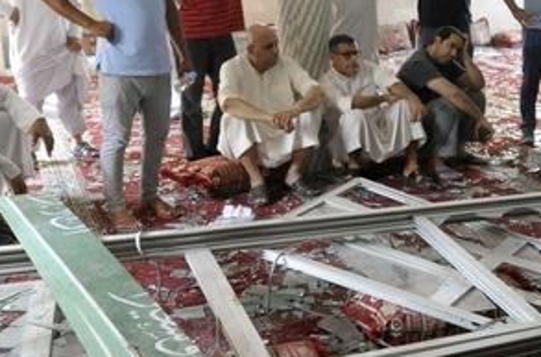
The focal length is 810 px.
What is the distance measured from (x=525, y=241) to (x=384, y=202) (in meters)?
1.45

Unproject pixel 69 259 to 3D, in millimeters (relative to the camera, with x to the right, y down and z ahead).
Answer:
(-655, 262, 2724)

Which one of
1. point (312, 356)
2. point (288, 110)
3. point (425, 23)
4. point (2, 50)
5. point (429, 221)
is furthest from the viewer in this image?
point (2, 50)

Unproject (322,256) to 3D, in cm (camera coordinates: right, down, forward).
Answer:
(24, 36, 383)

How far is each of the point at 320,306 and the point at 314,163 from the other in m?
2.08

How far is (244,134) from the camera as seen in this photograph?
15.9ft

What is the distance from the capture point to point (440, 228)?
3340 millimetres

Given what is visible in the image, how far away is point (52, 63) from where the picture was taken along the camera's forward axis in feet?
19.1

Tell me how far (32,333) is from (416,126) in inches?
117

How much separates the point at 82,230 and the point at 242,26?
2.77 metres

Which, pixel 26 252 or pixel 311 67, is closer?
pixel 26 252

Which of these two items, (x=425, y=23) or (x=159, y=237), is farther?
(x=425, y=23)

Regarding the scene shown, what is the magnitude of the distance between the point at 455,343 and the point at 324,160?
318cm

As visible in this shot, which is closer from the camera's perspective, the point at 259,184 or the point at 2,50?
the point at 259,184

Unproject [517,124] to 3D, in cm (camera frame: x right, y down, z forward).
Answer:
(210, -45, 676)

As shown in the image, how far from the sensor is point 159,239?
309 cm

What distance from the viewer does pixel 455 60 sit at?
5.32 meters

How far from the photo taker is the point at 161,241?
3090 millimetres

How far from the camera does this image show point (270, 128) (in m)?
4.93

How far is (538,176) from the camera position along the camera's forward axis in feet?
17.1

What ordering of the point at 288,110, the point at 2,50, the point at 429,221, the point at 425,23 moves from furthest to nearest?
the point at 2,50
the point at 425,23
the point at 288,110
the point at 429,221

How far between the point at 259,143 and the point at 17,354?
230cm

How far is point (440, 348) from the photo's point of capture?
2.25m
